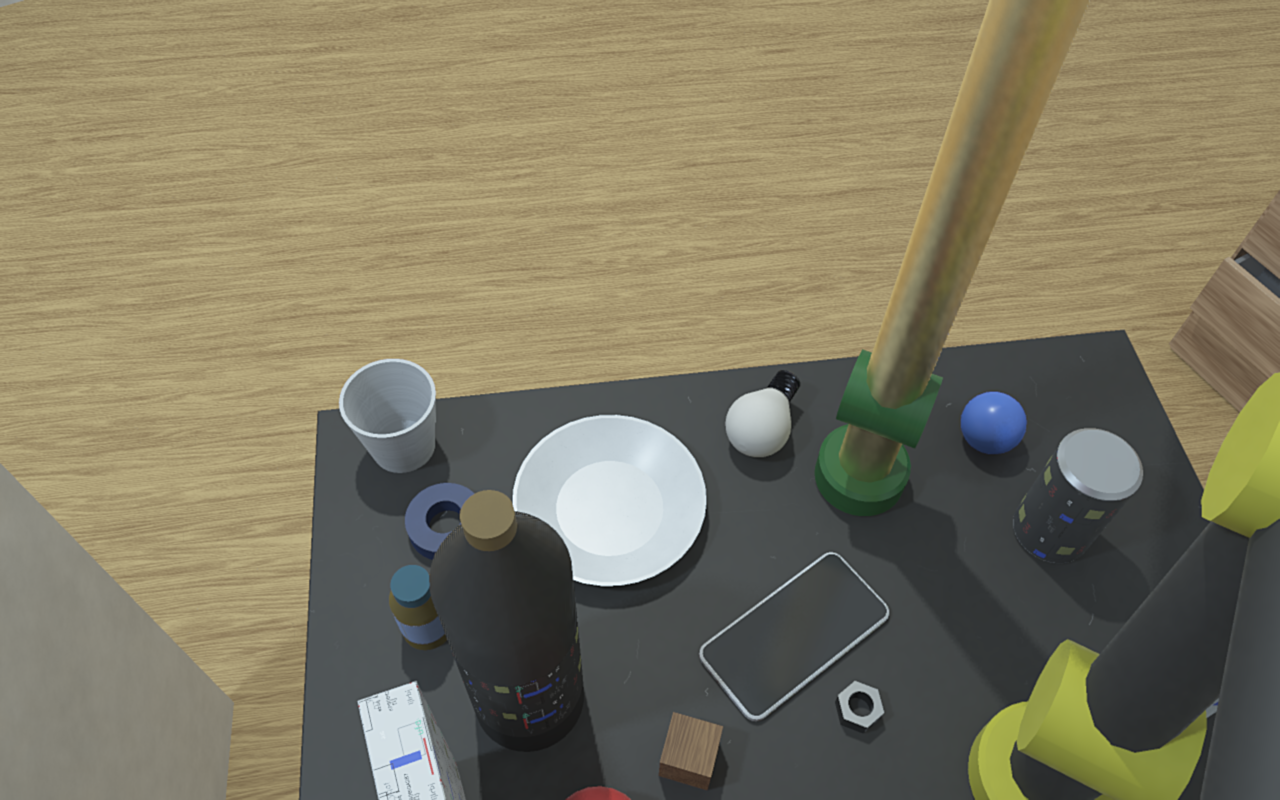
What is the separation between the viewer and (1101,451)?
824mm

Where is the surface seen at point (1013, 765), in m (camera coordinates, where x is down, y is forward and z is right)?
(0.269, 0.766, 0.275)

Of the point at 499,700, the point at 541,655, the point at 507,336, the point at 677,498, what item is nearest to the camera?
the point at 541,655

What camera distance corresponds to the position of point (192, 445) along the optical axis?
6.110ft

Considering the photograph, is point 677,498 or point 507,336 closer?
point 677,498

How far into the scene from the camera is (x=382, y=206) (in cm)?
219.7

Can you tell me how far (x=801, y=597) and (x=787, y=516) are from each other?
0.08 meters

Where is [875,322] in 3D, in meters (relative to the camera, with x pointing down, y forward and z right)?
(-0.152, 2.041, 0.462)

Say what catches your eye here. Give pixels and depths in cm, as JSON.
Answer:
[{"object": "nut", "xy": [865, 696], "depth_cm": 82.5}, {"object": "plate", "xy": [614, 496], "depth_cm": 92.9}]

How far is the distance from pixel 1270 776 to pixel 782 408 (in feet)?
1.77

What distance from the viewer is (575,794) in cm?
74.3

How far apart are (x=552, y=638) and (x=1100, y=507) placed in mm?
452

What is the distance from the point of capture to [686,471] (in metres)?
0.93

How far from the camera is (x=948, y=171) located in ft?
2.03

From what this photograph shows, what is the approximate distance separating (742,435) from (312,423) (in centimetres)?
118.9

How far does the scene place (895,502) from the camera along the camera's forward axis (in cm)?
92.4

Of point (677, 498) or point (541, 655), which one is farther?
point (677, 498)

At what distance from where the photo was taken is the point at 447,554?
61.5 cm
